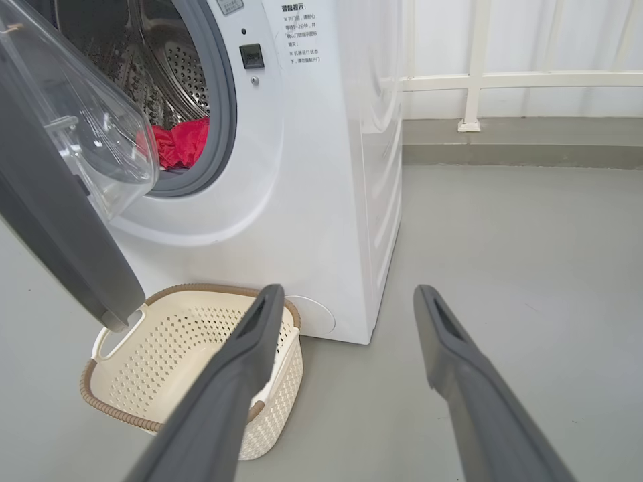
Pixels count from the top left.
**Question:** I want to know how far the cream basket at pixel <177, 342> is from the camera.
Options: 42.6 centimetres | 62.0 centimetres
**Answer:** 62.0 centimetres

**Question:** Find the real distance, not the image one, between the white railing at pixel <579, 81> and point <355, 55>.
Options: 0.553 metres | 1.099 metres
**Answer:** 1.099 metres

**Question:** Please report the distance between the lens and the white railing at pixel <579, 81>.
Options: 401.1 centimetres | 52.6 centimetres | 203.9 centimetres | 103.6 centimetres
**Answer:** 103.6 centimetres

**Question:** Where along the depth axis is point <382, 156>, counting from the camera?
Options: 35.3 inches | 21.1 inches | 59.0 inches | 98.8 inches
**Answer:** 21.1 inches

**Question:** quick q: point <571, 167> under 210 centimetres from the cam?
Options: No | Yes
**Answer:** Yes

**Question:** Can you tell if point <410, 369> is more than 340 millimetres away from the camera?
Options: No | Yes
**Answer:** Yes

